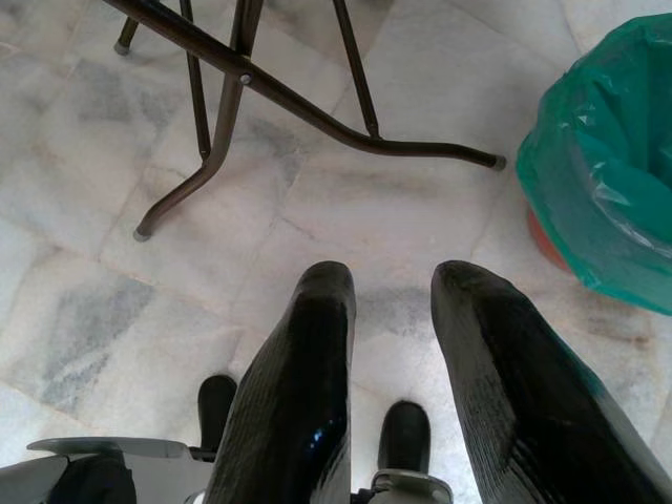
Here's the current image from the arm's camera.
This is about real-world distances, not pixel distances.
The distance of the spot at (71,417) from the spot at (444,92) is about 85 cm.
The spot at (165,257) sits 75 cm from the camera.
Between the spot at (441,340) and the spot at (71,417), the one more in the foreground is the spot at (441,340).
The spot at (25,428) has a depth from the camera of 72 cm.
From the lens, the spot at (169,415) is about 69 cm away.
